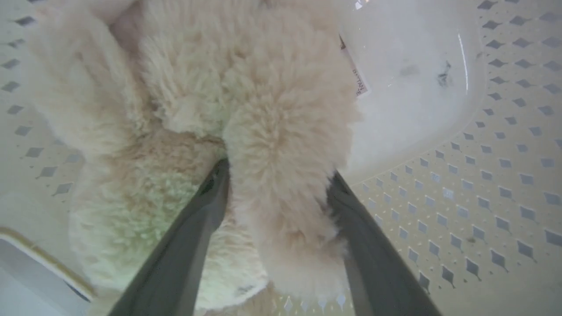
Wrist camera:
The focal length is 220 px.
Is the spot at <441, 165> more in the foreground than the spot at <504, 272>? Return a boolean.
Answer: False
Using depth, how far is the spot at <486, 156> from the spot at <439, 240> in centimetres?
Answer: 6.7
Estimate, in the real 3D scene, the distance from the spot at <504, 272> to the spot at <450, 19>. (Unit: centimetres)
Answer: 15.7
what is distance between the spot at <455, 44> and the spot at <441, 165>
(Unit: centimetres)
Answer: 8.8
